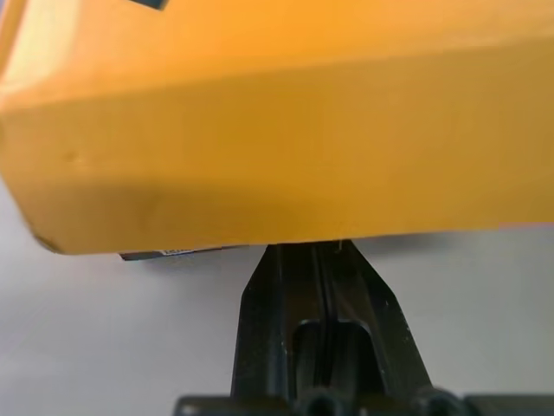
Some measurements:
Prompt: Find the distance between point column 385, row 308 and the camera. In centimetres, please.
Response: 6.3

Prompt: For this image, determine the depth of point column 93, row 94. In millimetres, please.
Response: 58

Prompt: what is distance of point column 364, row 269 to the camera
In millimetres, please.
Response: 70

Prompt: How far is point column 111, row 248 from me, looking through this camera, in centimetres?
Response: 6.8

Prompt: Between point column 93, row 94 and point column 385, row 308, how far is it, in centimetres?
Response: 6.4

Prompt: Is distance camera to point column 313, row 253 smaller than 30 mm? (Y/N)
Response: N

